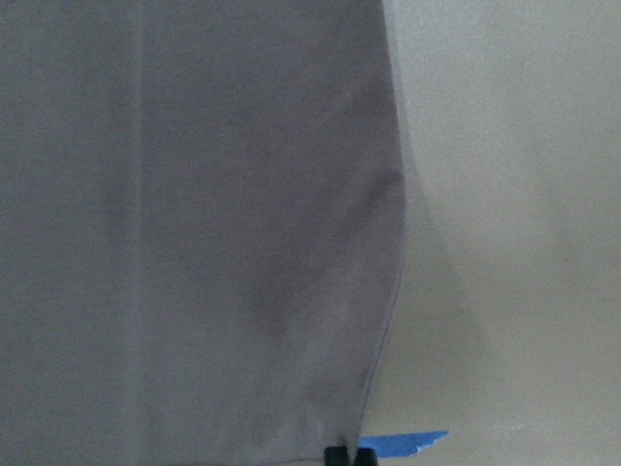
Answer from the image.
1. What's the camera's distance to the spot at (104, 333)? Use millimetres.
About 218 mm from the camera.
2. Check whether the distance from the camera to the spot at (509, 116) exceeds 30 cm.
No.
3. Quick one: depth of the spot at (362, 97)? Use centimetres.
Somewhere near 20.9 cm.
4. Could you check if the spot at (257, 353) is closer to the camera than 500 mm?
Yes.
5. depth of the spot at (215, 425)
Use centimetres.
I'd estimate 21.1 cm.
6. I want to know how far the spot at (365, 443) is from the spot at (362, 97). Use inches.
Roughly 6.2 in in a straight line.
